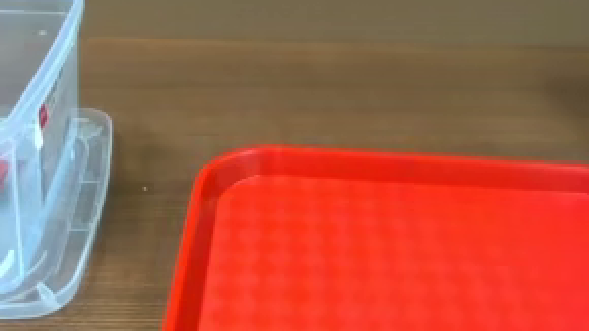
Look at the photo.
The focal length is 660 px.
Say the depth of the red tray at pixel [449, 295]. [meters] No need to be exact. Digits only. 0.35
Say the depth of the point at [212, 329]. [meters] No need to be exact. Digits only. 0.32
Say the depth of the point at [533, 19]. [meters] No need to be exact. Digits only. 0.63
